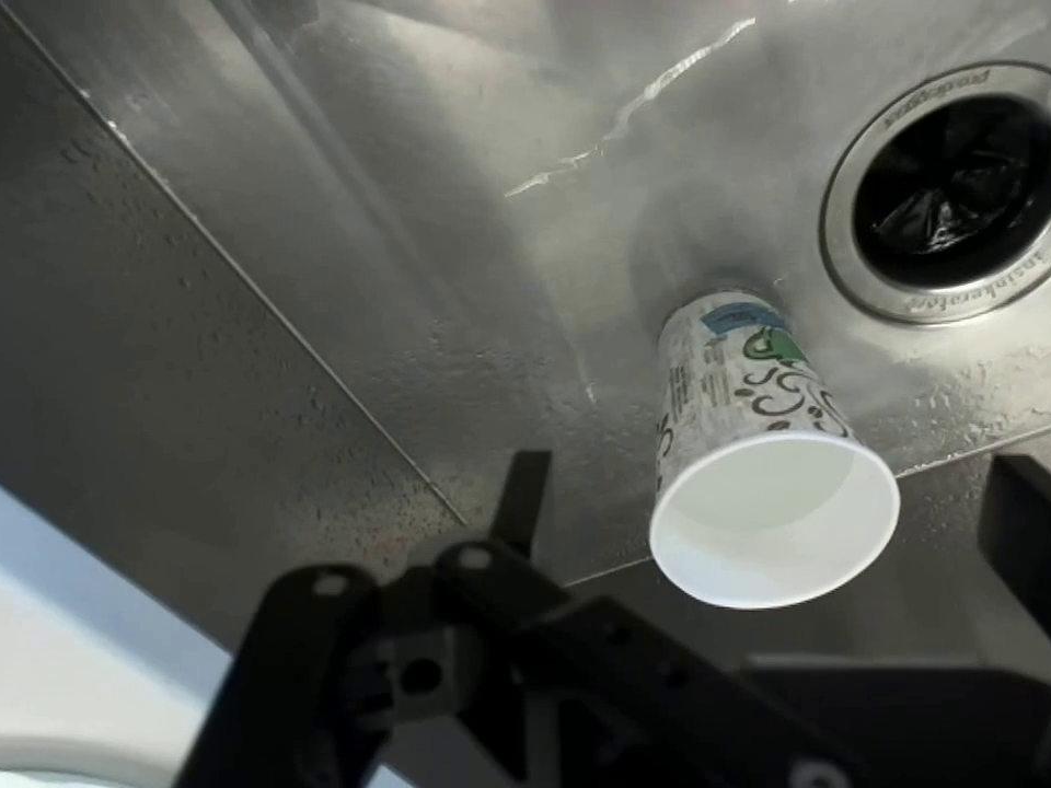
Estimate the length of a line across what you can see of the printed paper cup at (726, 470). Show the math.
True size ≈ 7.7 cm
Endpoints: (650, 525), (830, 398)
Size in the image = √((830 − 650)² + (525 − 398)²) = 220 px
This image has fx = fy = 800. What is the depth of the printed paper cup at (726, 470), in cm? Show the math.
Depth = focal length × true size ÷ size in the image = 800 × 7.7 ÷ 220 = 28.0 cm
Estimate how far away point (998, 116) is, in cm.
31.3
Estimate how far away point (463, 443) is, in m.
0.394
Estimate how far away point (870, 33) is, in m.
0.286
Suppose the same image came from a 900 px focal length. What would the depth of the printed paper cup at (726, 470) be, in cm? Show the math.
Depth = focal length × true size ÷ size in the image = 900 × 7.7 ÷ 220 = 31.5 cm
